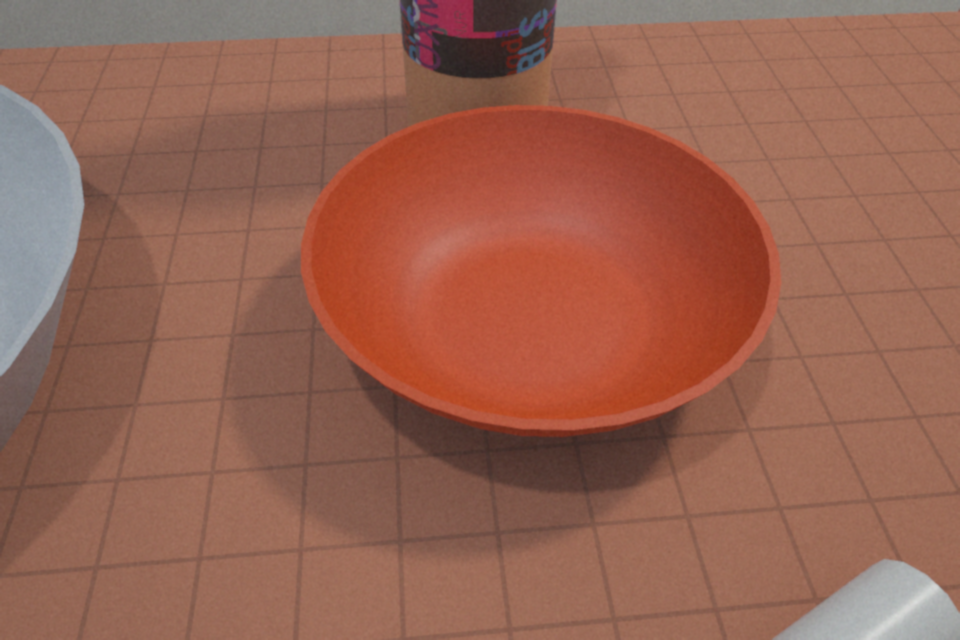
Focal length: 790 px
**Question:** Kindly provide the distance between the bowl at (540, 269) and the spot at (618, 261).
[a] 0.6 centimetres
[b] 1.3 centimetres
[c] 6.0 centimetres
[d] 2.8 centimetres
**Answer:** [d]

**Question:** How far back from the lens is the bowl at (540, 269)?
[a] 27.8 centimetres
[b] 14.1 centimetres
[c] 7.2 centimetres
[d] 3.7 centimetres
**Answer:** [a]

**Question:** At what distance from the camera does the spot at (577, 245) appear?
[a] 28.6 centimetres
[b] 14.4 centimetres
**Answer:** [a]

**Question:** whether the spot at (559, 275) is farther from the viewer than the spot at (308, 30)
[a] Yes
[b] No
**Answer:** [b]

